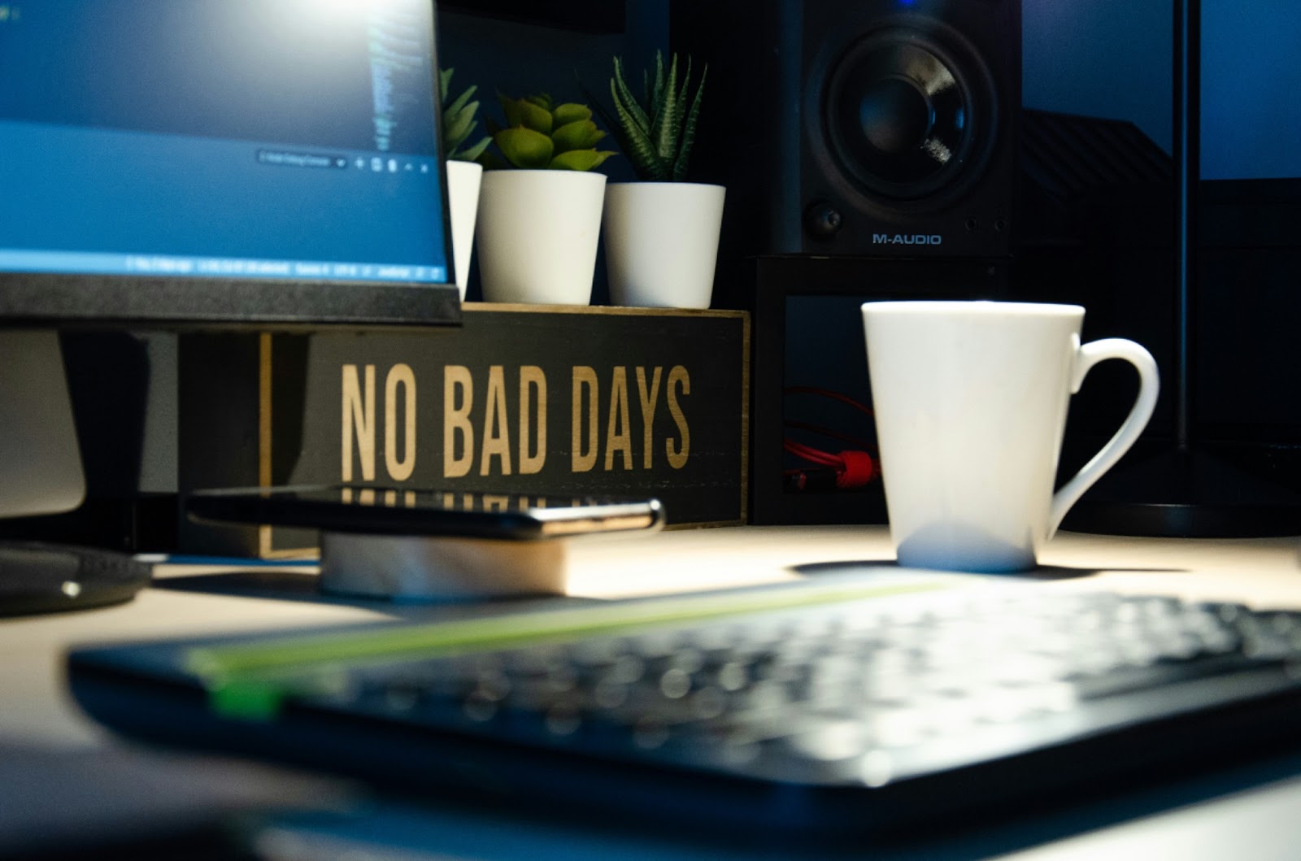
**Question:** Would the white coffee mug at column 985, row 424 make it through a 2 in-wide passage?
**Answer:** no

**Question:** How long is the smartphone at column 423, row 511 please? I need it in inches. No need to be exact.
**Answer:** 7

**Question:** Tell me if the speaker cone at column 908, row 115 would slide into a 7 in opening without touching the sides.
**Answer:** yes

**Question:** For the speaker cone at column 908, row 115 and the smartphone at column 423, row 511, whose distance to the camera is larger?
**Answer:** speaker cone

